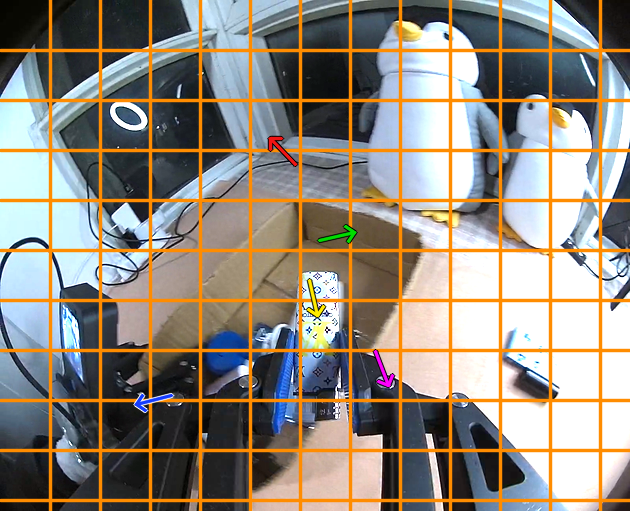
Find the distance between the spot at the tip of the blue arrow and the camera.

~12.2 centimeters

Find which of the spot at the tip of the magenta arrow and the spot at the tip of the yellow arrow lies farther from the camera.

The spot at the tip of the yellow arrow

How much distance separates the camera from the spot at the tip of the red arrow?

~53.7 centimeters

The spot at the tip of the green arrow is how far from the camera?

~26.0 centimeters

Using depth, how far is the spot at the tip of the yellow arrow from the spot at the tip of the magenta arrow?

~5.4 centimeters

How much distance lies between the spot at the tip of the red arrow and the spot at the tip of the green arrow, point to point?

~43.2 centimeters

